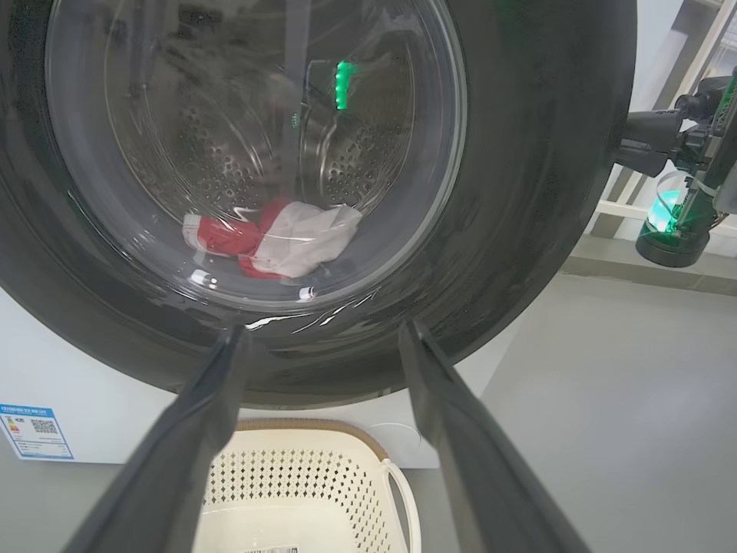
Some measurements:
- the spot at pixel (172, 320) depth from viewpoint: 349 mm
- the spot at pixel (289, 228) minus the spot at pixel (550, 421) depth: -350 mm
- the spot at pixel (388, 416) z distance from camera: 492 mm
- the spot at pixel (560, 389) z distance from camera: 874 mm
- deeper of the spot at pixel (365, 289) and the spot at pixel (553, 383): the spot at pixel (553, 383)
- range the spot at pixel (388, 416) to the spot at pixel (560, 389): 566 mm
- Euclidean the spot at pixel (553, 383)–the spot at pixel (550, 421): 129 mm
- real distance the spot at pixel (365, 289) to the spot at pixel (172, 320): 191 mm
